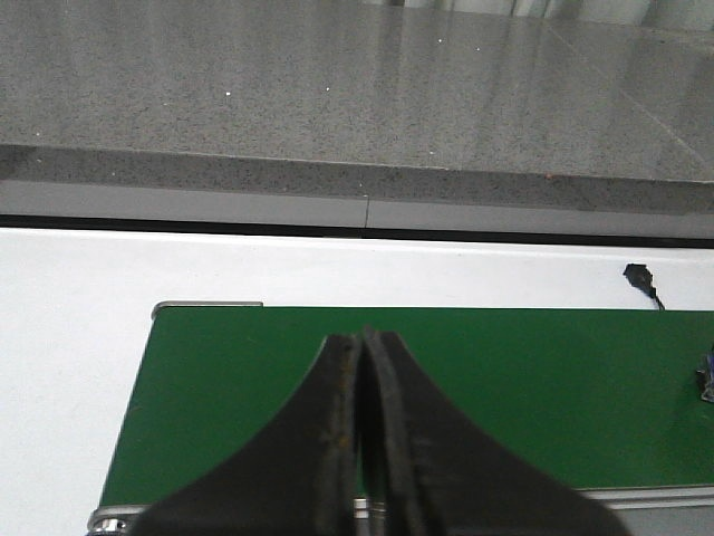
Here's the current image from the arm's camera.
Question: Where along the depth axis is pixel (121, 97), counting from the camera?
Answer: 622 mm.

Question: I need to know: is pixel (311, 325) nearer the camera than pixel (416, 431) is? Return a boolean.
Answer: False

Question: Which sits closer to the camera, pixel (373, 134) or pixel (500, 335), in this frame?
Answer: Pixel (500, 335).

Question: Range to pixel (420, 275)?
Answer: 570 mm.

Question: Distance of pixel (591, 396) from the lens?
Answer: 373 mm.

